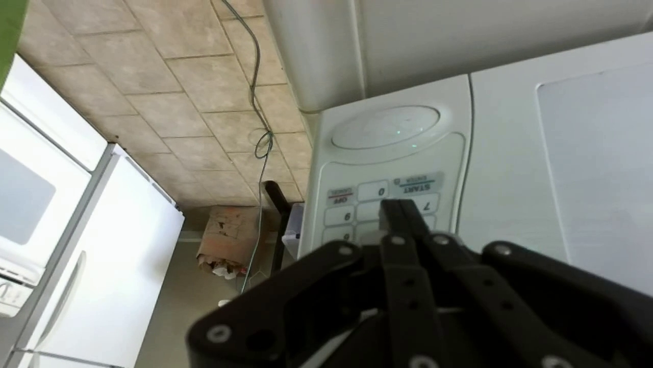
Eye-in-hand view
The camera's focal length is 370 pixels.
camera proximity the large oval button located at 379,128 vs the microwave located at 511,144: microwave
